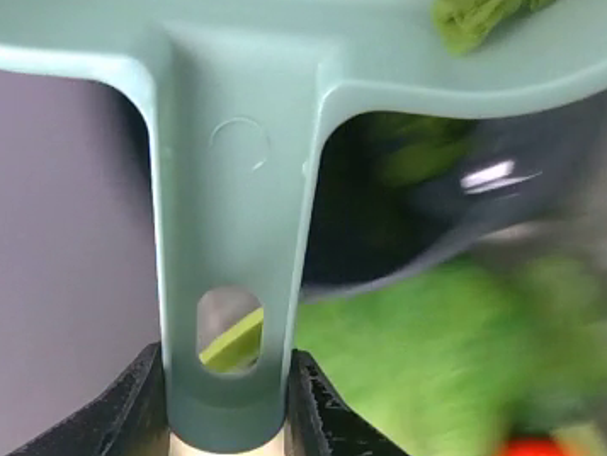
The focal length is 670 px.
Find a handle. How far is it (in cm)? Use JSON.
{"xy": [235, 133], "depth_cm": 10.8}
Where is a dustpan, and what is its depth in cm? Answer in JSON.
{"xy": [250, 0], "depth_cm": 11.1}
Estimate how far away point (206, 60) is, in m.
0.10
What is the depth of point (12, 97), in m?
0.53
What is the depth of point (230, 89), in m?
0.10
